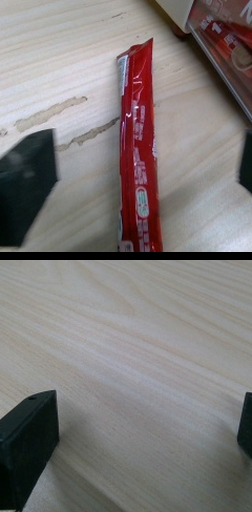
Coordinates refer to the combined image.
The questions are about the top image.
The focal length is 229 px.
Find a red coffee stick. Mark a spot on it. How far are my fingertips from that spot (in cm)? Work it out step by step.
Where the fingertips would meet: at (147, 141), depth ≈ 11.4 cm
Red coffee stick: at (137, 152), depth ≈ 11.7 cm
Ahead = object depth - fingertip depth = 11.7 - 11.4 = 0.3 cm
Right of the fingertips ≈ -0.5 cm
Down from the fingertips ≈ 0.6 cm
Total distance = √(ahead² + right² + down²) = √(0.3² + (-0.5)² + 0.6²) = 0.8 cm
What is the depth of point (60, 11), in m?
0.173
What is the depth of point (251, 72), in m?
0.117
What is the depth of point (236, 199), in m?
0.125
